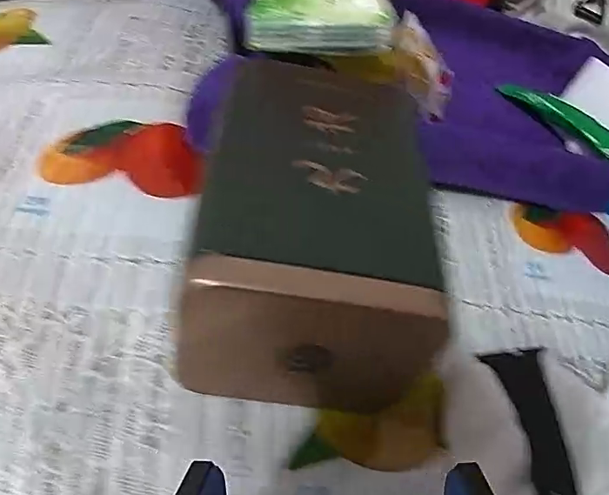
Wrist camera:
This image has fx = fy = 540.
Can you tell if point (62, 367) is more than 7.8 cm away from the camera? Yes or no?
Yes.

depth of point (328, 324)
A rough figure will do.
15 cm.

What depth would a depth sensor at the camera report for point (104, 457)? A rough figure will do.
15 cm.

Is it more than 10 cm from the camera to point (585, 408)? Yes or no?
Yes.

Which is the closer of the two, point (418, 457) or point (593, 302)?
Point (418, 457).

If I'm looking through this camera, how far away is point (278, 96)? A rough figure will do.
20 cm.

